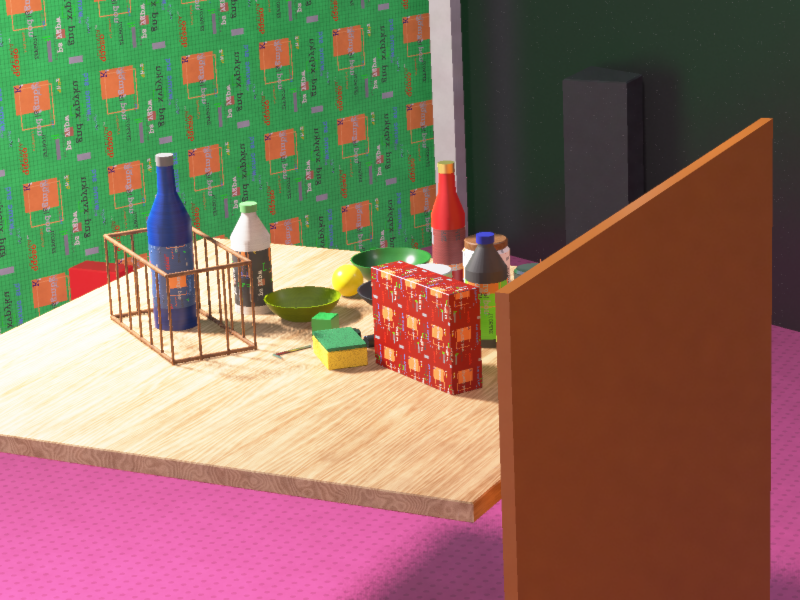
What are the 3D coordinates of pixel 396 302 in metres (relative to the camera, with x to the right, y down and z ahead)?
(-0.006, 0.004, 3.514)

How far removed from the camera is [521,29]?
691.9cm

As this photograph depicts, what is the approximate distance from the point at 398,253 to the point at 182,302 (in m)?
0.49

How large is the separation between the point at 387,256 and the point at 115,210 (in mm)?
2552

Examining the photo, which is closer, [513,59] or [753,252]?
[753,252]

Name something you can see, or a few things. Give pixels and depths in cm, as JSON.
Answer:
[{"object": "bottle", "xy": [258, 250], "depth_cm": 386.3}, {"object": "block", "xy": [325, 321], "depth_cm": 373.1}]

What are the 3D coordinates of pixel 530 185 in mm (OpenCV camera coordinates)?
(413, -362, 7042)

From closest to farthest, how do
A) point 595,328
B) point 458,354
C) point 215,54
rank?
1. point 595,328
2. point 458,354
3. point 215,54

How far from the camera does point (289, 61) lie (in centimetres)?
682.7

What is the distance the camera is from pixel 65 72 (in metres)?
6.33

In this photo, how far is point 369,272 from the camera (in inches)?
157.28

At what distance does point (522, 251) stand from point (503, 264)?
11.519ft

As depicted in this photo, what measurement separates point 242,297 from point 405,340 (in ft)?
1.14

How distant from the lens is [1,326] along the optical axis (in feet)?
20.85

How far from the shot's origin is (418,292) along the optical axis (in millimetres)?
3455

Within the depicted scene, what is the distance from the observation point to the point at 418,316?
3.47 m

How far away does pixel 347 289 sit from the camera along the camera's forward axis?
3951 mm

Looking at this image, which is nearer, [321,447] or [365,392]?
[321,447]
